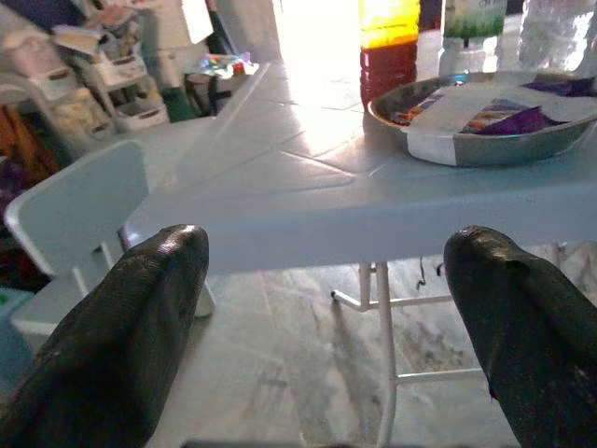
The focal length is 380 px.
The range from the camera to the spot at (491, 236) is 0.089 meters.
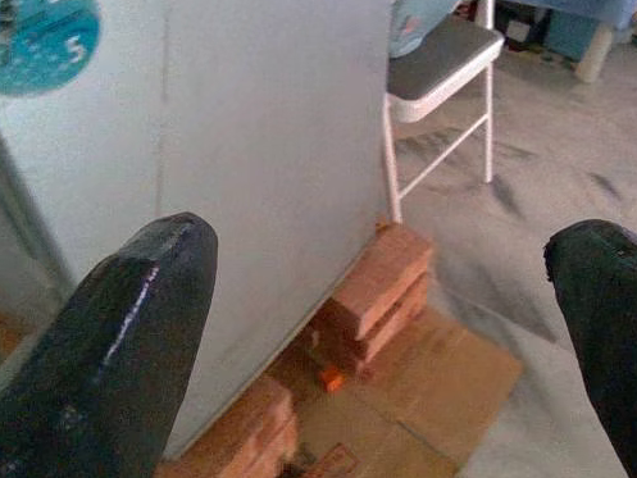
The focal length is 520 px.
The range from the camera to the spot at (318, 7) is 0.478 meters.
